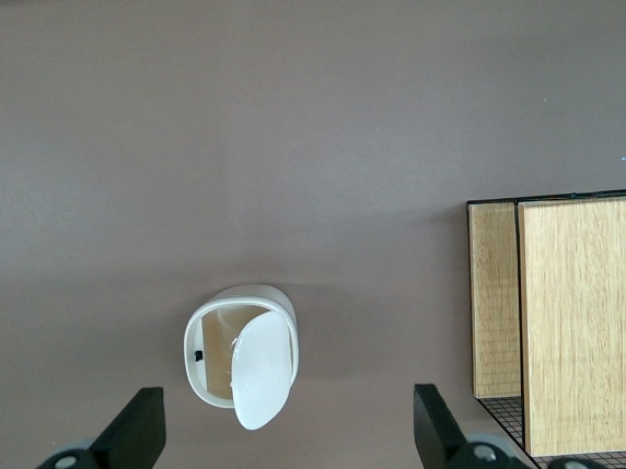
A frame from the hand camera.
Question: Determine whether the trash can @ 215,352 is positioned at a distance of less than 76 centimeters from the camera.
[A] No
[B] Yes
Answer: [B] Yes

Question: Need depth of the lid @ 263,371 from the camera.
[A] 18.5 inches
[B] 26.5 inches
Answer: [A] 18.5 inches

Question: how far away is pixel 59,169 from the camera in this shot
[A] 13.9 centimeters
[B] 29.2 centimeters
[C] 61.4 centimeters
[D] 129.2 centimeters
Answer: [C] 61.4 centimeters

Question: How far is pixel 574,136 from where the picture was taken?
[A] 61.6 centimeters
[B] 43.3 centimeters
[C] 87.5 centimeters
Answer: [A] 61.6 centimeters

